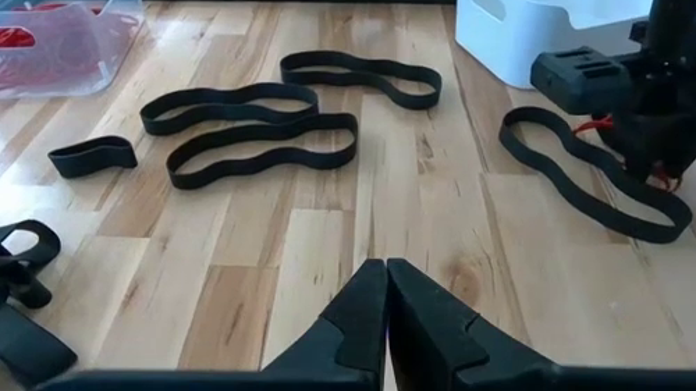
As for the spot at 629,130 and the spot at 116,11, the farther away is the spot at 116,11.
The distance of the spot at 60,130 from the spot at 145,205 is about 0.13 meters.
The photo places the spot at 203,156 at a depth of 0.35 meters.
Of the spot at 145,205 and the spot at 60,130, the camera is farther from the spot at 60,130.
